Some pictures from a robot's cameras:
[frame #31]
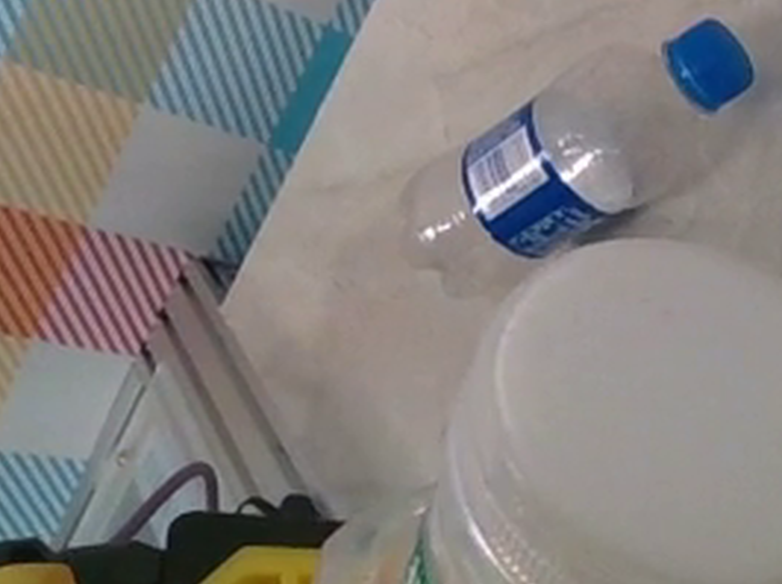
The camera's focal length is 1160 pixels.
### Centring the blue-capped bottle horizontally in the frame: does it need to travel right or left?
left

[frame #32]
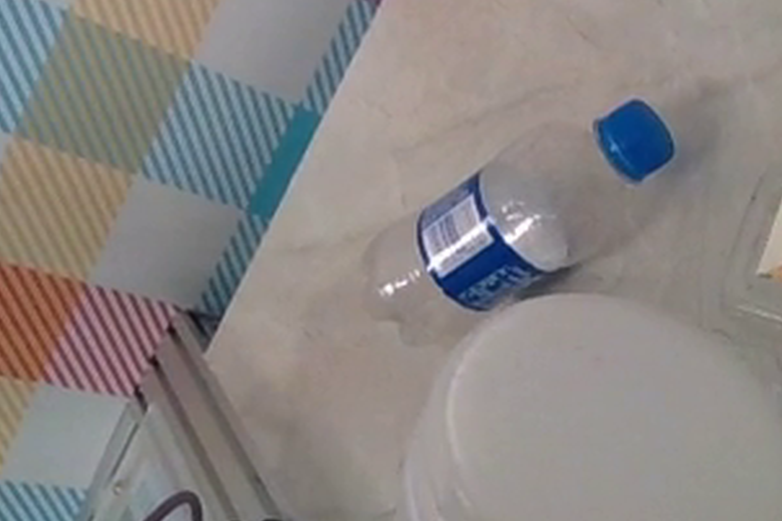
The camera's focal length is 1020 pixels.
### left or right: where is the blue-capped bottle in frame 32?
right

